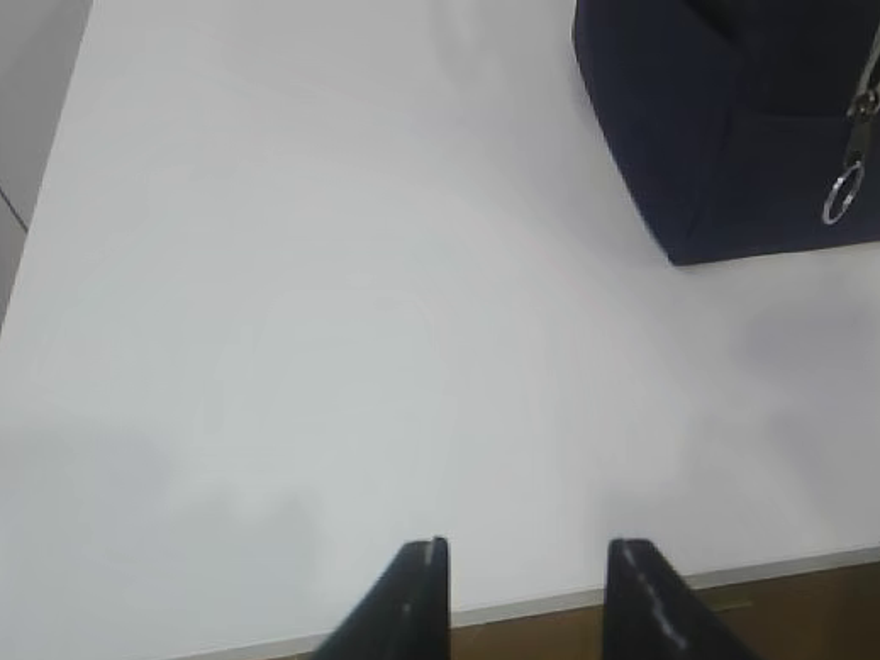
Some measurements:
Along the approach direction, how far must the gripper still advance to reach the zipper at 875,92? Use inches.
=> 11.4 inches
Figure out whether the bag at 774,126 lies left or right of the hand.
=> right
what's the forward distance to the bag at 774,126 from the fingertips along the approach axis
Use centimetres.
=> 28.9 centimetres
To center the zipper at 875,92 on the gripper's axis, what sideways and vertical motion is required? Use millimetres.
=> right by 155 millimetres, up by 58 millimetres
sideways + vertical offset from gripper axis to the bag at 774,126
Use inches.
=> right by 4.4 inches, up by 1.7 inches
